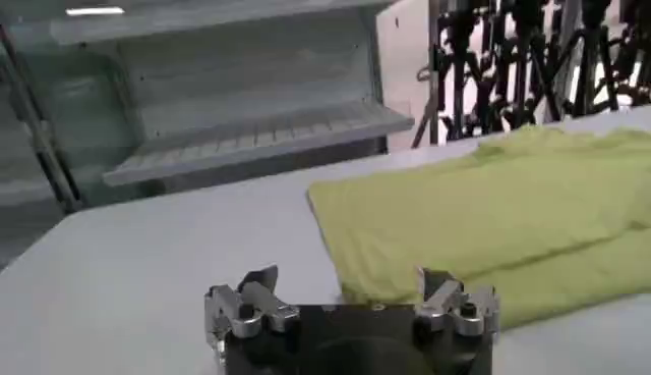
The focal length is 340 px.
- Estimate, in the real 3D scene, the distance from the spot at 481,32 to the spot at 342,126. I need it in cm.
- approximately 56 cm
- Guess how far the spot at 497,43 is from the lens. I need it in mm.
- approximately 1129 mm
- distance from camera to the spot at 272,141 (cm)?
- approximately 101 cm
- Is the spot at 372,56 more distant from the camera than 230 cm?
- no
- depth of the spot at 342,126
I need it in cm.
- approximately 105 cm
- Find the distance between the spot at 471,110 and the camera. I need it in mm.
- approximately 1169 mm
